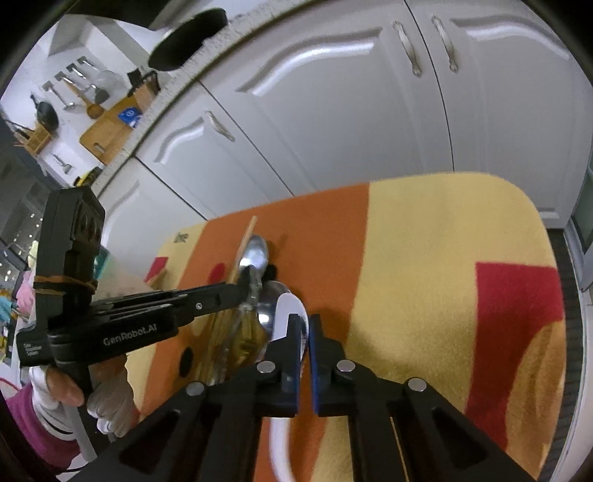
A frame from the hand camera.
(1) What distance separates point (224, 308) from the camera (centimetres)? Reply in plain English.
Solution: From the look of it, point (224, 308) is 16.4cm from the camera.
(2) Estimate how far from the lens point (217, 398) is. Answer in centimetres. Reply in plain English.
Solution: Measured from the camera, point (217, 398) is 6.2cm away.
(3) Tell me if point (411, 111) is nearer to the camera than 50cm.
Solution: Yes
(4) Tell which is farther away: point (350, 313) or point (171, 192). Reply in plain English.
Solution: Comparing how far point (350, 313) and point (171, 192) are from the camera, the farther is point (171, 192).
